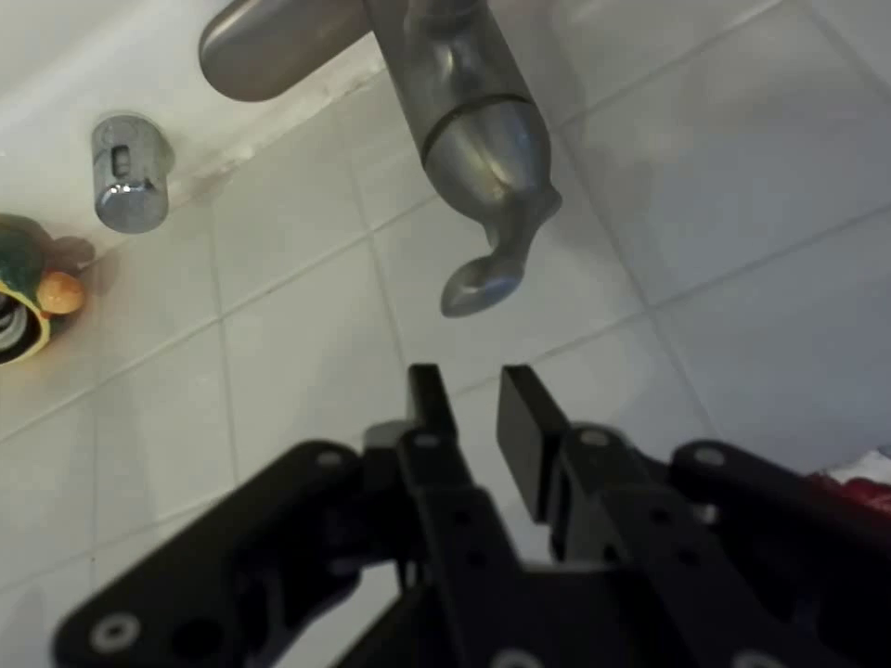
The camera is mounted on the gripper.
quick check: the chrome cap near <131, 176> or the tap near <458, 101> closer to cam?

tap

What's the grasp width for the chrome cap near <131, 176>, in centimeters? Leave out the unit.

4.6

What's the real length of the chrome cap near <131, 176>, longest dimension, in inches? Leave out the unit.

3.0

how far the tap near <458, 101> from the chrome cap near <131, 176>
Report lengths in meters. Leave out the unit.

0.216

